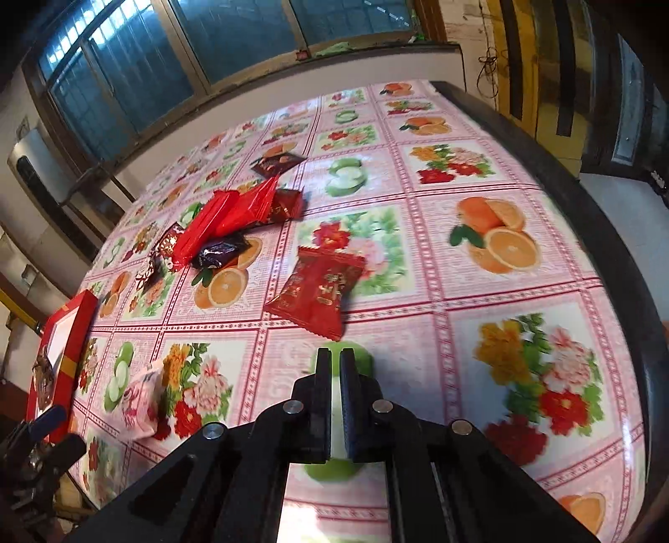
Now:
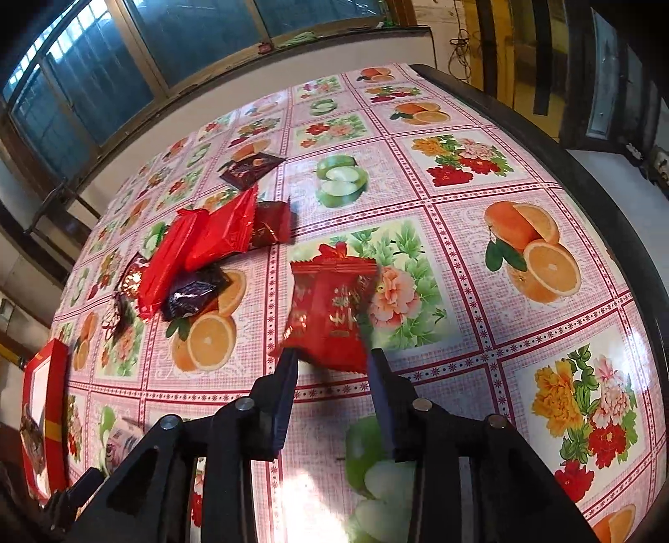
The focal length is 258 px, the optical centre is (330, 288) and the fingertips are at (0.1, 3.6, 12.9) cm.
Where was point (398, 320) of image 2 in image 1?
[368, 275]
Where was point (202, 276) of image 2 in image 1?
[228, 240]
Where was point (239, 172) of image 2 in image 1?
[267, 166]
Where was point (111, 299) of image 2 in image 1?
[146, 258]
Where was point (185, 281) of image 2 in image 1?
[214, 242]
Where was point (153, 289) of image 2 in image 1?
[187, 247]
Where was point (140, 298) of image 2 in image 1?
[173, 256]
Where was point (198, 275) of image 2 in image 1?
[225, 239]
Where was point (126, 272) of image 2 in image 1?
[163, 237]
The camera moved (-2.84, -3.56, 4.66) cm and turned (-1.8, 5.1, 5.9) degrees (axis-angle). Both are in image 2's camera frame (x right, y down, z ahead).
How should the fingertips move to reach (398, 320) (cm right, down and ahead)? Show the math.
In image 1: (368, 275)
Lens distortion: small
Without the rotation = (368, 275) rotated by (1.8, -5.1, -5.9) degrees = (343, 264)
Disparity in y = 264 - 320 = -56 px
Pixels from centre = 264 - 288 = -24 px
Depth = (focal length × move down - pixels from centre × move ahead) / disparity = (258 × (-3.56) - (-24) × 4.66) / (-56) = (-918.48 - (-111.84)) / (-56) = -806.64 / (-56) = 14.4 cm
Right of the camera = (x - centre x) × depth / focal length = (398 - 330) × 14.4 / 258 = 3.8 cm
Down from the camera = (y - centre y) × depth / focal length = (320 - 288) × 14.4 / 258 = 1.8 cm
Offset = (right, down, depth) - fingertips = (3.8, 1.8, 14.4) - (0.1, 3.6, 12.9) = (3.7, -1.8, 1.5) cm
Is that point where the fingertips would close? no
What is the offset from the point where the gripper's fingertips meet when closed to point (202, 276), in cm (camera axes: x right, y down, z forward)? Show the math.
In image 1: (228, 240)
Lens distortion: too large to triangulate
Depth by eye ≈ 18.9 cm
Right of the camera ≈ -10.4 cm
Down from the camera ≈ -1.0 cm
Offset = (right, down, depth) - fingertips = (-10.4, -1.0, 18.9) - (0.1, 3.6, 12.9) = (-10.5, -4.6, 6.0) cm
Is that point where the fingertips would close? no
